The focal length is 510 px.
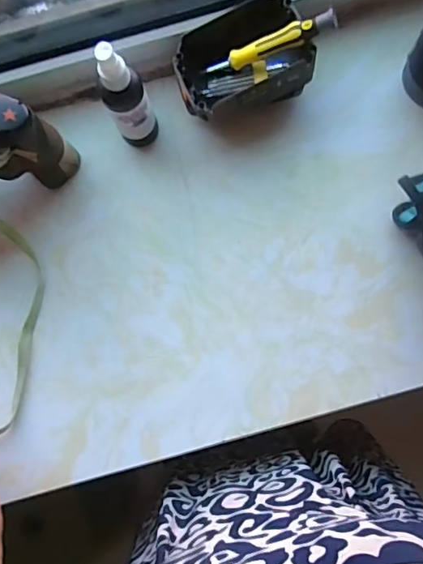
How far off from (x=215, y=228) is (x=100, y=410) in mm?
207

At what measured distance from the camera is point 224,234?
49.4 centimetres

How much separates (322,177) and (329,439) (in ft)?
1.316

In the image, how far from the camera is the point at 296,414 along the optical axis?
18.35 inches

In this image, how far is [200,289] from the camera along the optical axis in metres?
0.489

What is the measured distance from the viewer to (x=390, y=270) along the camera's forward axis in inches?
18.94

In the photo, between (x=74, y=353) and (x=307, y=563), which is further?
(x=74, y=353)

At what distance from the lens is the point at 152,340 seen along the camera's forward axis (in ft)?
1.597

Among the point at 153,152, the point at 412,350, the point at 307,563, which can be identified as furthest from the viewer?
the point at 153,152

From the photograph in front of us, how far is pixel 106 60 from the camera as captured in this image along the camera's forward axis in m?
0.390

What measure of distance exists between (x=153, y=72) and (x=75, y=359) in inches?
11.55

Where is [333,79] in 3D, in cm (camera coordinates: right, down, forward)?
(11.9, -19.7, 50.0)

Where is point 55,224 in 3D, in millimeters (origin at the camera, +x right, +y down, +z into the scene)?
(-153, -55, 505)

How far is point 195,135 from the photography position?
0.512 m

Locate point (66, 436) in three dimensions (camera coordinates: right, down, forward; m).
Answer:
(-0.138, 0.148, 0.480)

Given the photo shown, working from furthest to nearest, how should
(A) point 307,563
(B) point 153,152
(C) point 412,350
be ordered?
(B) point 153,152
(C) point 412,350
(A) point 307,563

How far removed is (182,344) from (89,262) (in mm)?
122

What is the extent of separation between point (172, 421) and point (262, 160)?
0.882 feet

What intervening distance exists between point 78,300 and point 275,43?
0.297 meters

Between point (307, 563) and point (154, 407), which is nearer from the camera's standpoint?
point (307, 563)

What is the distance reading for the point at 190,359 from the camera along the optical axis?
1.582 feet

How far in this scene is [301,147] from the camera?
502 millimetres

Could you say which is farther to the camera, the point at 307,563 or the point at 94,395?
the point at 94,395
